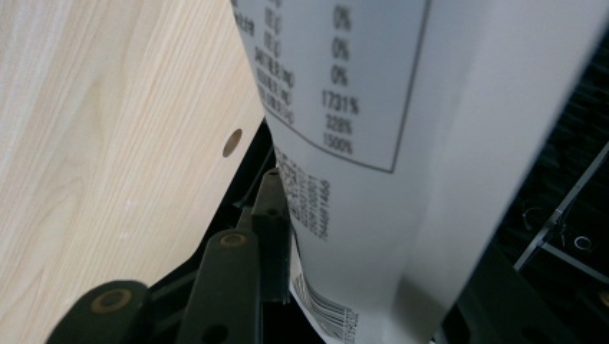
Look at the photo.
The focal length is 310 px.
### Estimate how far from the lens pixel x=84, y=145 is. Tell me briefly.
In camera coordinates, pixel x=84, y=145 has a depth of 226 mm.

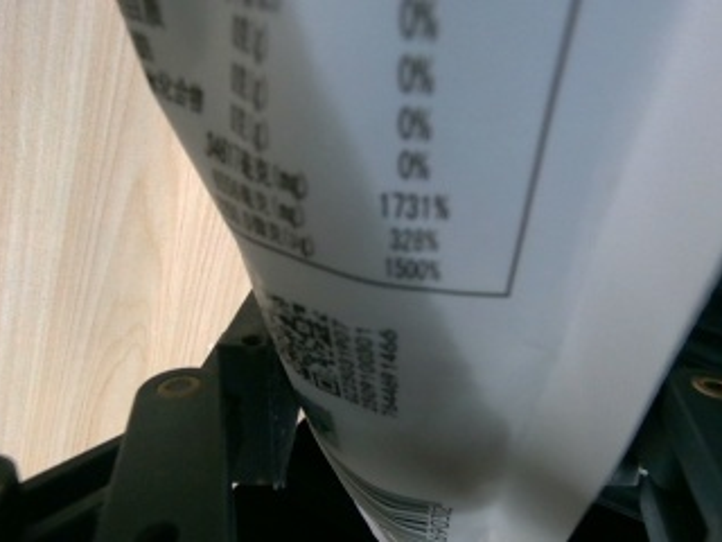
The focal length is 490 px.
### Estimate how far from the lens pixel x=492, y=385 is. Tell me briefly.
In camera coordinates, pixel x=492, y=385 has a depth of 67 mm.

